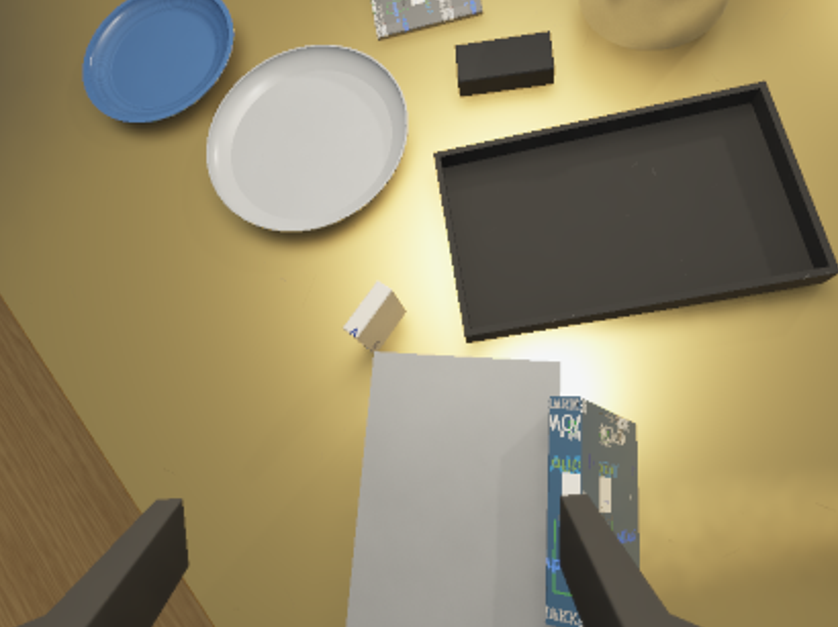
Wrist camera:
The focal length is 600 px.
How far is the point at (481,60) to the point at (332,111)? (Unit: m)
0.125

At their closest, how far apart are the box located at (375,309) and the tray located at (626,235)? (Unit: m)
0.039

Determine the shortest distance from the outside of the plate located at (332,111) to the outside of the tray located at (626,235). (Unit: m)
0.024

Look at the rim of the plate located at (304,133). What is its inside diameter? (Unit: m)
0.164

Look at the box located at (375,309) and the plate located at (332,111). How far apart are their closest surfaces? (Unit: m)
0.071

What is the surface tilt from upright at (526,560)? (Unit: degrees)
90

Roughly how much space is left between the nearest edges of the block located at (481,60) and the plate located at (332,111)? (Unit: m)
0.042

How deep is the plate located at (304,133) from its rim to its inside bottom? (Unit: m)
0.013

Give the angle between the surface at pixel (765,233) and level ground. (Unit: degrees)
0

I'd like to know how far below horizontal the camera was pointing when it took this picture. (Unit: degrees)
73

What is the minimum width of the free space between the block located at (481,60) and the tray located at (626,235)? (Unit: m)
0.049

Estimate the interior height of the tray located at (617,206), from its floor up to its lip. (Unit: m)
0.017

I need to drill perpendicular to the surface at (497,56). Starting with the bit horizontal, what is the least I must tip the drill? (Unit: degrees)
90

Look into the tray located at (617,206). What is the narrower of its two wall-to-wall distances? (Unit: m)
0.131

